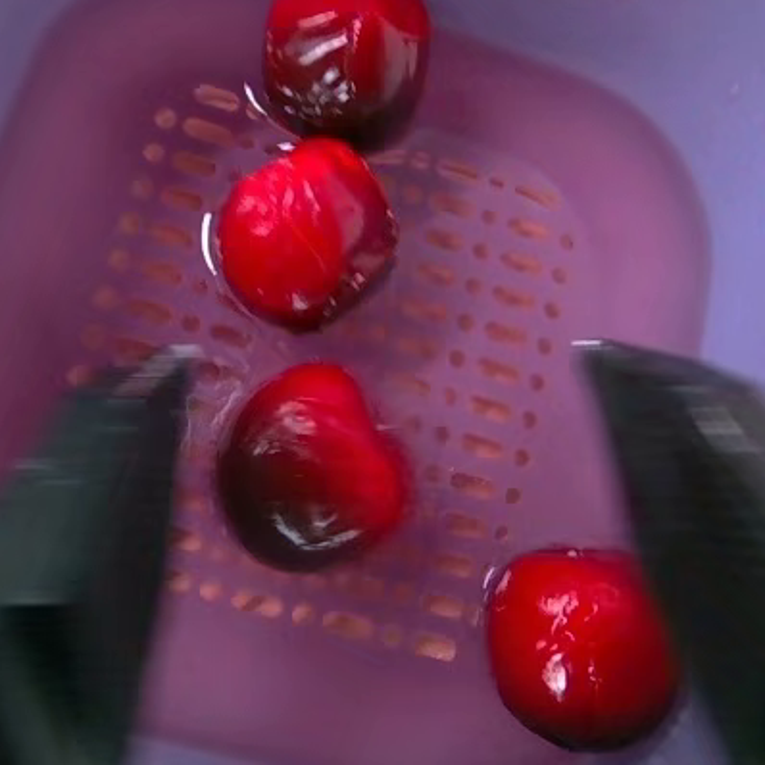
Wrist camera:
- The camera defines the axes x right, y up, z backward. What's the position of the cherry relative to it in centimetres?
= [-0.2, -2.8, -12.0]
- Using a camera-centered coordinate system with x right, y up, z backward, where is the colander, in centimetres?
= [6.3, 3.0, -14.2]
